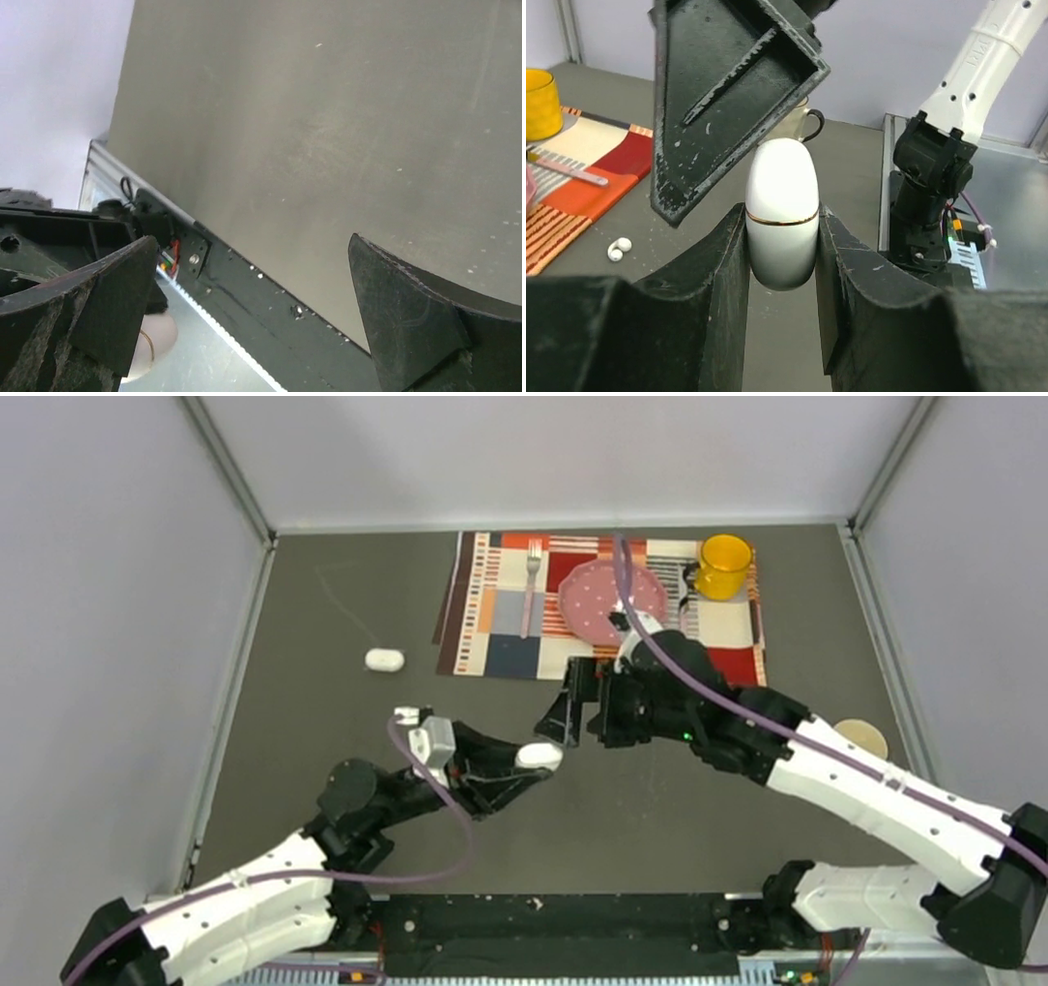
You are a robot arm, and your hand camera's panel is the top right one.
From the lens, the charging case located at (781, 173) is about 11.4 cm away.
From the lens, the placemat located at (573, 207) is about 47.2 cm away.
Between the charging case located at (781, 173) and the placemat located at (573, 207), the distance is 44.7 cm.
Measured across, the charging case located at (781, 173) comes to 2.2 cm.
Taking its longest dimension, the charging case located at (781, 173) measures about 4.9 cm.
